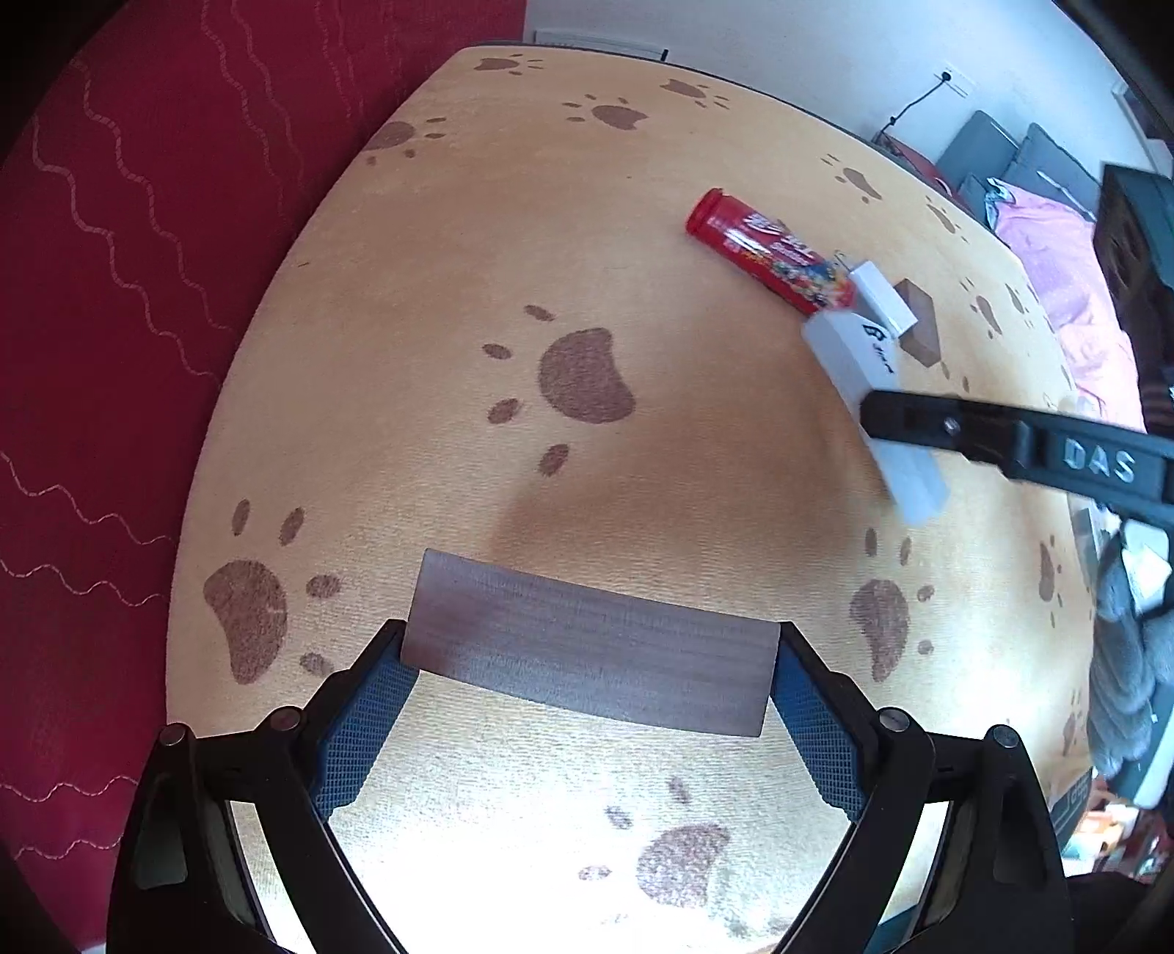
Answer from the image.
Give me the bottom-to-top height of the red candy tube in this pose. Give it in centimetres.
Approx. 2.7 centimeters
